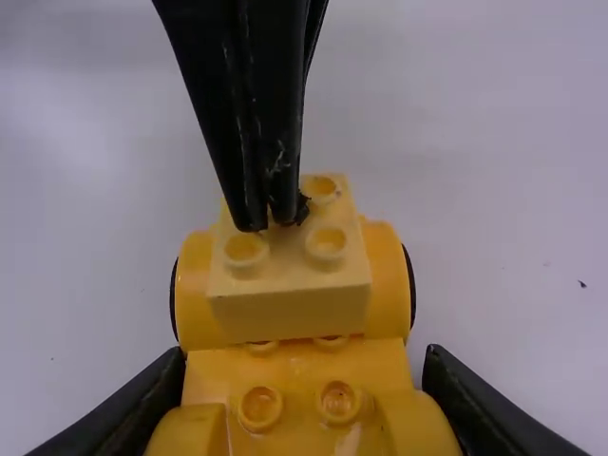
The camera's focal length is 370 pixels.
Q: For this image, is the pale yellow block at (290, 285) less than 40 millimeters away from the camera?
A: No
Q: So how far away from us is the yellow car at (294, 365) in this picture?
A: About 85 millimeters.
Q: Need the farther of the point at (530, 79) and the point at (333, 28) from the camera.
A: The point at (333, 28), I'd say.
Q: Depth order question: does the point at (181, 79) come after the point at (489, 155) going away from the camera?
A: Yes
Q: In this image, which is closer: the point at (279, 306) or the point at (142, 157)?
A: It looks like the point at (279, 306) is nearer.
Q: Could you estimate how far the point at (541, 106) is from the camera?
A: Estimated at 187 millimeters.
